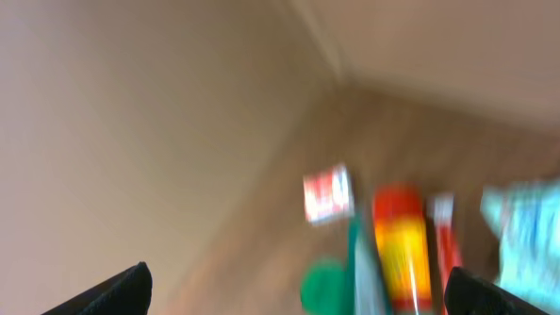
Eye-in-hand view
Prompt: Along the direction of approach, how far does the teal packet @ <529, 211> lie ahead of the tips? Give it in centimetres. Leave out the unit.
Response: 20

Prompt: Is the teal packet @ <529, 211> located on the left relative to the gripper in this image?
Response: nope

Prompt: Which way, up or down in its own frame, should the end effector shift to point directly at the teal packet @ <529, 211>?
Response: down

